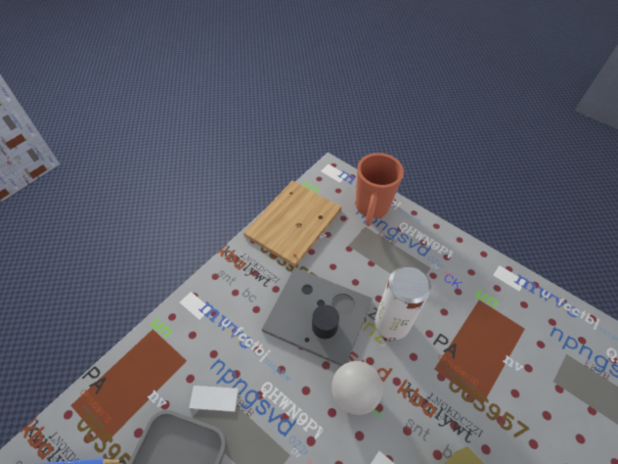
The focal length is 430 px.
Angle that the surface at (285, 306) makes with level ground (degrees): 0
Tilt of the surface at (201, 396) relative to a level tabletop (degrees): 0
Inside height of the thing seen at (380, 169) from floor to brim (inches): 3
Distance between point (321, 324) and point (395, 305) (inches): 4
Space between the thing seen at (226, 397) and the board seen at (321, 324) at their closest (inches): 3
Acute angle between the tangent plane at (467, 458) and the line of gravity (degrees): 90
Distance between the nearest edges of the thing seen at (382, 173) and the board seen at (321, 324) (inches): 4
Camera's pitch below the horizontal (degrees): 55
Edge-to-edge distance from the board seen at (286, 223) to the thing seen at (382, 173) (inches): 1
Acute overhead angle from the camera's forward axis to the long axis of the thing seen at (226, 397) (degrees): 88
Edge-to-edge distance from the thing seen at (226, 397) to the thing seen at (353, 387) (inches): 5
